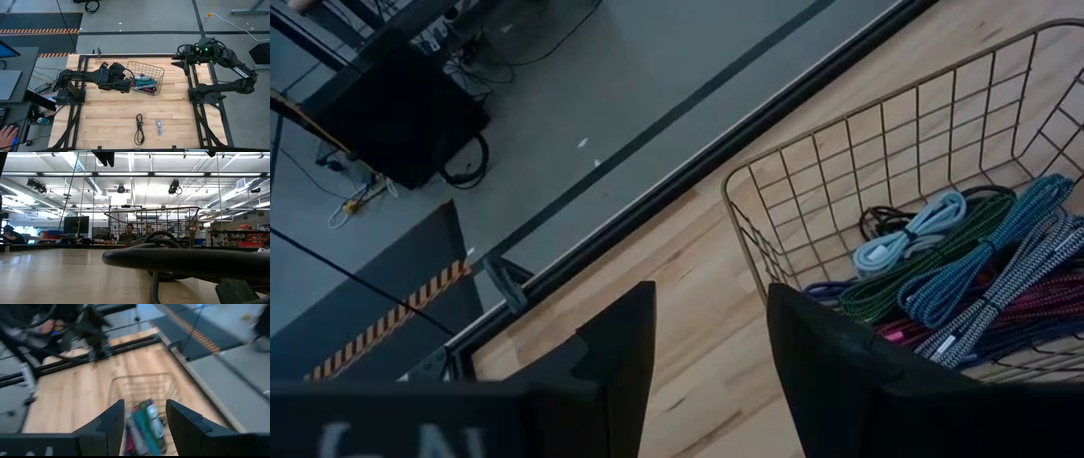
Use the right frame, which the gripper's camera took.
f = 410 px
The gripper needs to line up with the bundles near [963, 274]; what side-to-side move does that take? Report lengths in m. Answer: 0.211 m right
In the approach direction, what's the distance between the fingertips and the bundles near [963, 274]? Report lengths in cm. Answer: 19.2 cm
